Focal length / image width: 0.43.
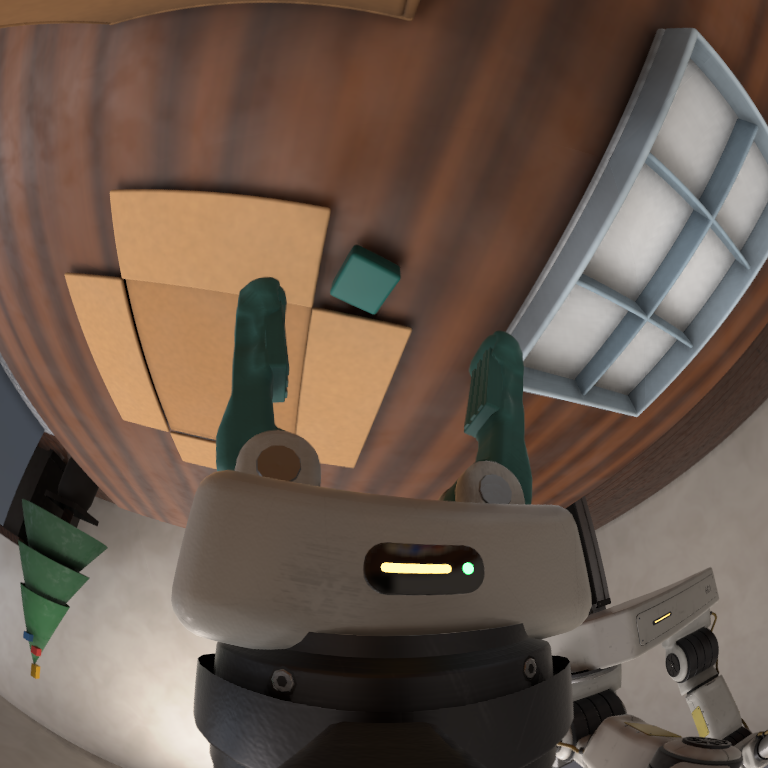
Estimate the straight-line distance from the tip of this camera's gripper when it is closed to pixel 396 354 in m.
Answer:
0.070

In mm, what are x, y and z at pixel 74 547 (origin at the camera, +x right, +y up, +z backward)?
(-2339, -1236, -1502)

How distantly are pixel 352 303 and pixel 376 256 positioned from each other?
2.6cm

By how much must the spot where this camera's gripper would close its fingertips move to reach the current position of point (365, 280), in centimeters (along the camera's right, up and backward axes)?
(-0.9, 2.6, -2.8)

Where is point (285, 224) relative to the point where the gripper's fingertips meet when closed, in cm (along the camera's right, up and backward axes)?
(-4.5, 5.0, -1.2)

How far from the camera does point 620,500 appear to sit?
251.7cm

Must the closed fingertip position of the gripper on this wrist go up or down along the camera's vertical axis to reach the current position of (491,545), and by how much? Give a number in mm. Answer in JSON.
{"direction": "down", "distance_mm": 48}

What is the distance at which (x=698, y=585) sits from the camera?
1.046ft

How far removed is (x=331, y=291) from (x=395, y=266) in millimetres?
33

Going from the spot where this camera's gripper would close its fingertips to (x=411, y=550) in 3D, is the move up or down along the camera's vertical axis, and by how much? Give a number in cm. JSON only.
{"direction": "down", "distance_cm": 4.6}

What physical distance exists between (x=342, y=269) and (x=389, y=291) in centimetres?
2.5

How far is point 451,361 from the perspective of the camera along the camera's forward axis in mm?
205

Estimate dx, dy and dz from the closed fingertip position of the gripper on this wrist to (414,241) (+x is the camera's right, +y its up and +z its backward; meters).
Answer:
(0.014, 0.046, -0.026)

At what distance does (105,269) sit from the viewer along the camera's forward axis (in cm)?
14.4

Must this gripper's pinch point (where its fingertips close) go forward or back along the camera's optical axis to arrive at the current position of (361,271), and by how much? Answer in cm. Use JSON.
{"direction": "forward", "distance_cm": 2.4}

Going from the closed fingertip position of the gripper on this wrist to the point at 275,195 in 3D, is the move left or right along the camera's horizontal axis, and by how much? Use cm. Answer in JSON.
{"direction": "left", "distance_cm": 5.0}

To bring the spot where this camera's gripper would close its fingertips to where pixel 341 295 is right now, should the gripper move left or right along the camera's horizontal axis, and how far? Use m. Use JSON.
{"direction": "left", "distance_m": 0.021}

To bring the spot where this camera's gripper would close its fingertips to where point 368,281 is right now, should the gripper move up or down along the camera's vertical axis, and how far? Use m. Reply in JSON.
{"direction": "up", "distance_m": 0.026}

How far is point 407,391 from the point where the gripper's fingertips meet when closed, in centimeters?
10.8

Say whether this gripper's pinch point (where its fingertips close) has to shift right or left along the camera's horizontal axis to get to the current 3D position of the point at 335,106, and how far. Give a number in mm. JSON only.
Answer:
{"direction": "left", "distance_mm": 20}
